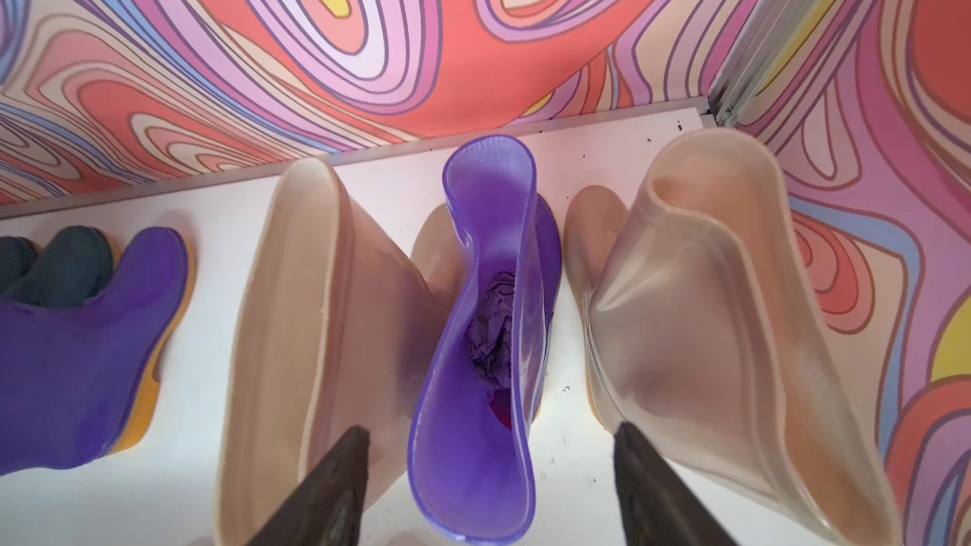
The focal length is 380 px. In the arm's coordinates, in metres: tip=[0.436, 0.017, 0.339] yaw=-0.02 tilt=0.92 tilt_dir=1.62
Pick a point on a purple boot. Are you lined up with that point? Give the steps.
Purple boot: at (483, 501)
Going straight down, the gripper lands at: (508, 440)
Gap right in the picture ≈ -0.011 m
Gap up in the picture ≈ -0.020 m
Picture right, in the arm's axes = (cos(yaw), sin(yaw)) = (cos(-0.02), sin(-0.02)) = (1.000, -0.020)
Picture up, in the arm's axes = (-sin(yaw), cos(yaw)) = (0.020, 1.000)
Move = gap right * picture right + gap up * picture up = -0.011 * (1.000, -0.020) + (-0.020) * (0.020, 1.000) = (-0.011, -0.020) m
Goal = tip + move = (0.436, 0.017) + (-0.011, -0.020) = (0.425, -0.003) m
Length of the move = sqrt((-0.011)^2 + (-0.020)^2) = 0.023 m
Lined up (within 0.02 m)? 0.023 >= 0.02, so no
